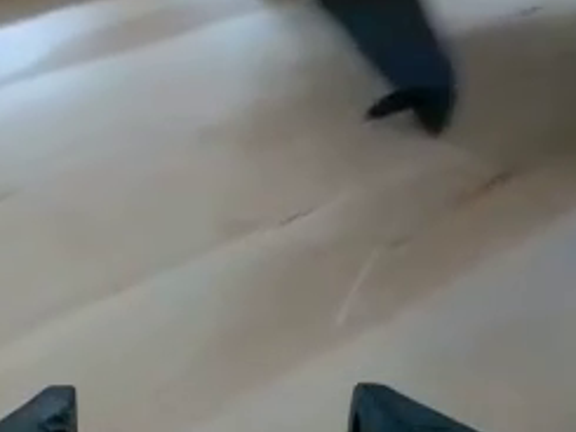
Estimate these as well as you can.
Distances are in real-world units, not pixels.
Distance between the spot at pixel column 219, row 322 and the spot at pixel column 67, row 374 please
A rough figure will do. Spell it out.
Answer:
forty-six millimetres
How do the spot at pixel column 67, row 374 and the spot at pixel column 288, row 27 compare, which is closer to the camera?
Answer:
the spot at pixel column 67, row 374
How far away does the spot at pixel column 393, row 332 sit from the point where this was shot? A rough figure will do. Spell it out.
Answer:
two hundred twenty-nine millimetres
how far is it the spot at pixel column 393, row 332 to the spot at pixel column 288, row 27
A rough figure will do. Spell it out.
Answer:
one hundred thirty-six millimetres
How far are the spot at pixel column 393, row 287 and the spot at pixel column 128, row 137 from each other? A rough figure will do. Spell it out.
Answer:
ninety-seven millimetres
am i right that the spot at pixel column 128, row 137 is further from camera than the spot at pixel column 219, row 322
Answer:
yes
The spot at pixel column 250, row 217 is how far from the camera? A rough figure will do. Spell it out.
Answer:
two hundred forty-one millimetres
